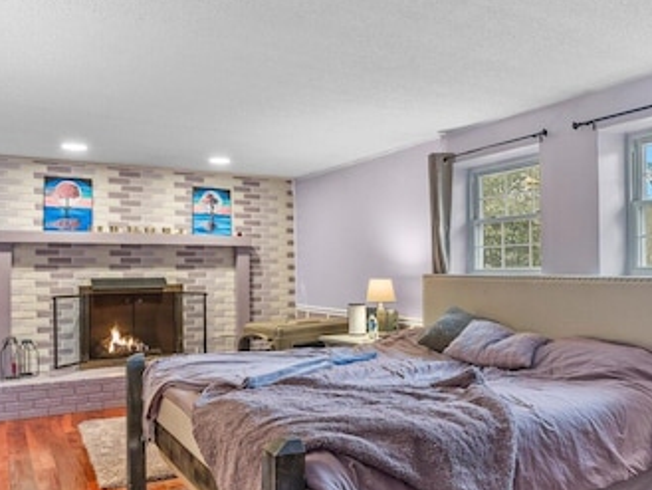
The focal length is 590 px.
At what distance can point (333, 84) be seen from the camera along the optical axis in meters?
3.45

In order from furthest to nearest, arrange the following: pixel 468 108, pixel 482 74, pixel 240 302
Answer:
1. pixel 240 302
2. pixel 468 108
3. pixel 482 74

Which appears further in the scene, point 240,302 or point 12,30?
point 240,302

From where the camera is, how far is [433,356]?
3.65 m

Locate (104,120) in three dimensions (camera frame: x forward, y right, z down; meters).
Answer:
(4.26, -1.56, -0.87)

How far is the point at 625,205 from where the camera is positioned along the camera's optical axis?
3.55 metres

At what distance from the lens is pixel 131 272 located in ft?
20.1

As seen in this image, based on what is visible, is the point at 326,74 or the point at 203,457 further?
the point at 326,74

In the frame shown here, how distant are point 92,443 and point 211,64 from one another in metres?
2.69

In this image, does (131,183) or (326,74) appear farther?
(131,183)

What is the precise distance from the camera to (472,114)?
409cm

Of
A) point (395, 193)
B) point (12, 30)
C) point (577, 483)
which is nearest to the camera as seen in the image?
point (577, 483)

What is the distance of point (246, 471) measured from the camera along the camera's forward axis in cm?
182

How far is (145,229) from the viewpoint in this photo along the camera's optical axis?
244 inches

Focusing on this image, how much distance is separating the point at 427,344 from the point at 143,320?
3431mm

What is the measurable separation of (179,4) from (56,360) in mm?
4379

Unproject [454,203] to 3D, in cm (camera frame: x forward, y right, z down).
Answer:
(462, 101, -32)

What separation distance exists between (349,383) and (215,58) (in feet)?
5.69

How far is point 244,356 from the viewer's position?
3388mm

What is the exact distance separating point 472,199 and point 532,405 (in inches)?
105

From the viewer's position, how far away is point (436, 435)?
1.83 meters

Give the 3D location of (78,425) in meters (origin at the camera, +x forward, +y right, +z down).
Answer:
(4.64, -1.94, 1.42)

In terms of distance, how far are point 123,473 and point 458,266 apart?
2790mm
